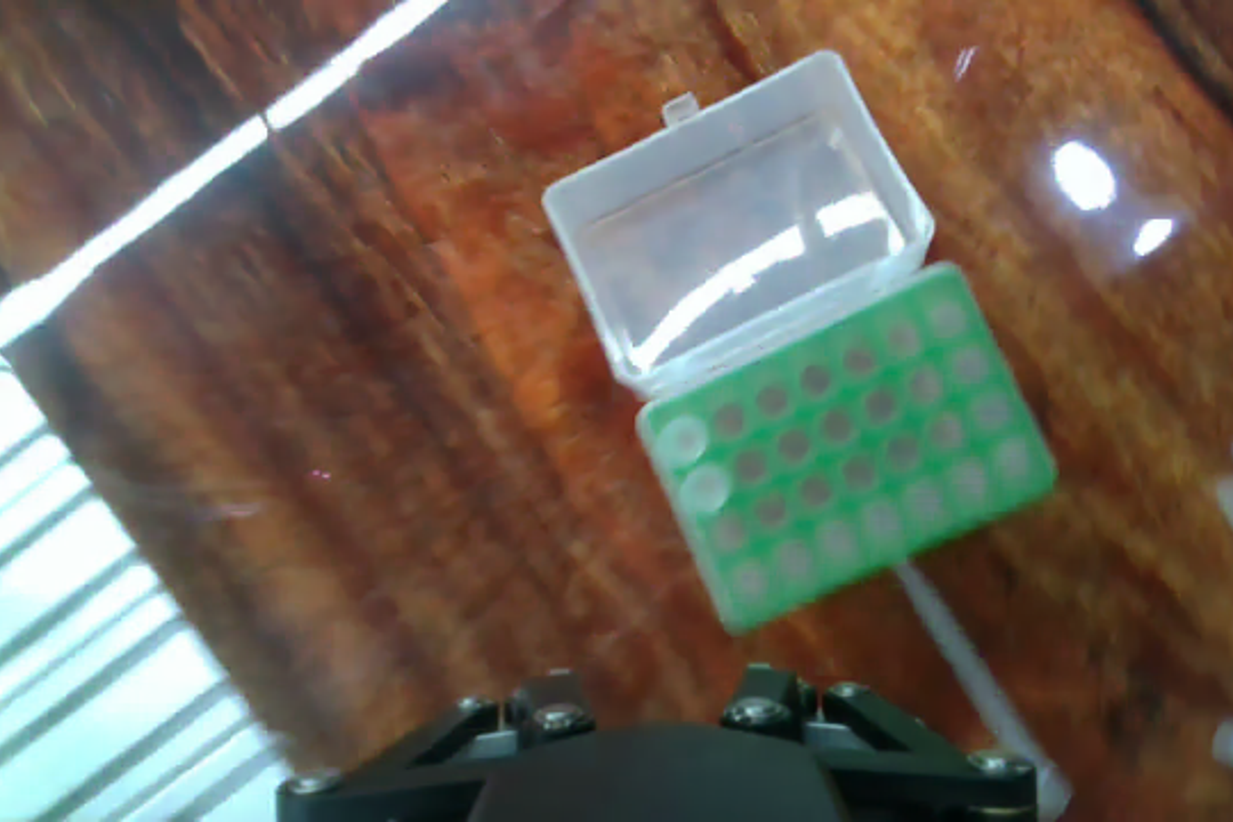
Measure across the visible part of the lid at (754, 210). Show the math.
Real size ≈ 14.0 cm
Endpoints: (584, 290), (888, 148)
Apparent size = √((888 - 584)² + (290 - 148)²) = 336 px
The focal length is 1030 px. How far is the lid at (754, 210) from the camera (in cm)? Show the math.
Depth = focal length × real size / apparent size = 1030 × 14.0 / 336 = 42.9 cm
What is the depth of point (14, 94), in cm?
45.3
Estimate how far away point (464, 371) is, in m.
0.448
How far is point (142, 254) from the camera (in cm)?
45.2
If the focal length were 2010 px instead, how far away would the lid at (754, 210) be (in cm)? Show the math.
Depth = focal length × real size / apparent size = 2010 × 14.0 / 336 = 83.8 cm
